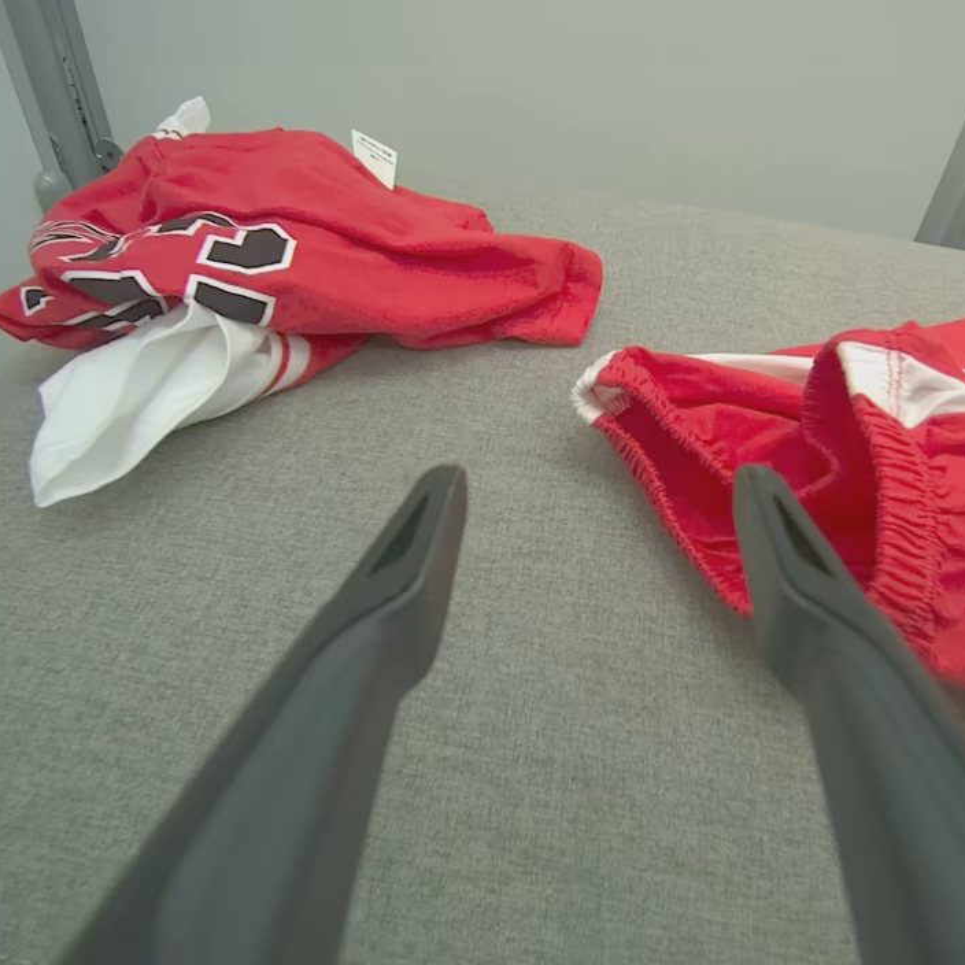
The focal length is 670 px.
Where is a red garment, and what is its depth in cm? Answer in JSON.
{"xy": [246, 222], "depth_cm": 26.8}
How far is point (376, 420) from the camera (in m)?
0.26
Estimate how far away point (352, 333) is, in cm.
28.7
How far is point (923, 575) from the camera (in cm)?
16.7
